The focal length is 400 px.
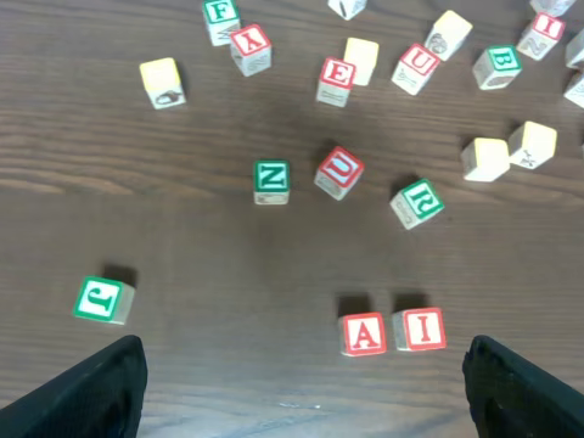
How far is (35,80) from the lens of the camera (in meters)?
0.383

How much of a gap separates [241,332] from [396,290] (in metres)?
0.136

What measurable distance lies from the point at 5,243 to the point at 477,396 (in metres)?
0.376

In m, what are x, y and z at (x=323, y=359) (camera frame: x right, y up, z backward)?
(0.026, -0.115, -0.321)

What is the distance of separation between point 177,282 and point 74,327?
8.6 centimetres

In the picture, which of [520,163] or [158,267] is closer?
[158,267]

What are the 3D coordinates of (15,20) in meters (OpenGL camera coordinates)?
(-0.279, 0.201, -0.403)

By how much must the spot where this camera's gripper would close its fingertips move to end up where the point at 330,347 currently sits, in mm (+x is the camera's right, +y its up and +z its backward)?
(30, -72, -229)

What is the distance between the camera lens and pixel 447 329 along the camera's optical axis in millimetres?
334

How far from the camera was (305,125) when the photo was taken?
1.260ft

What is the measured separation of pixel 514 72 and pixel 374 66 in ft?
0.454

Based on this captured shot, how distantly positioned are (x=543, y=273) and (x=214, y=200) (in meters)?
0.306

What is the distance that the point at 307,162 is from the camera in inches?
14.67

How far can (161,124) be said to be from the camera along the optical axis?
14.79 inches

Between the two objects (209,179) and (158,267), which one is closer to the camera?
(158,267)

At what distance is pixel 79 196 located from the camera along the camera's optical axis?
351mm

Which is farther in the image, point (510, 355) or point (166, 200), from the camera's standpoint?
point (166, 200)

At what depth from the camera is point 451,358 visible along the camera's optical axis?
1.073 ft

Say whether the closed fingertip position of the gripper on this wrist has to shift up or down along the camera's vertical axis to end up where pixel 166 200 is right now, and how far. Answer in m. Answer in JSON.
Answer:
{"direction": "up", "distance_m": 0.051}

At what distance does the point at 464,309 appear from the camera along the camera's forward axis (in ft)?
1.113

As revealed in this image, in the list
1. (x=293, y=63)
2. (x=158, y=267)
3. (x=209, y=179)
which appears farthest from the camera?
(x=293, y=63)

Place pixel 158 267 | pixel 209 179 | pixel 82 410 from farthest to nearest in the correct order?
pixel 209 179
pixel 158 267
pixel 82 410

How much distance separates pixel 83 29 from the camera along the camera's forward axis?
403mm

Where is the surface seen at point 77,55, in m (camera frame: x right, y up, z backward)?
(-0.212, 0.162, -0.394)

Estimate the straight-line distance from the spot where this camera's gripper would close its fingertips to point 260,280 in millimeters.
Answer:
244

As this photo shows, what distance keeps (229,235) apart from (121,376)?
0.263 m

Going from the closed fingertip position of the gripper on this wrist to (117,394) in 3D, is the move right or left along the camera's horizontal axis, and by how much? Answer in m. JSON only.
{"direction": "left", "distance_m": 0.039}
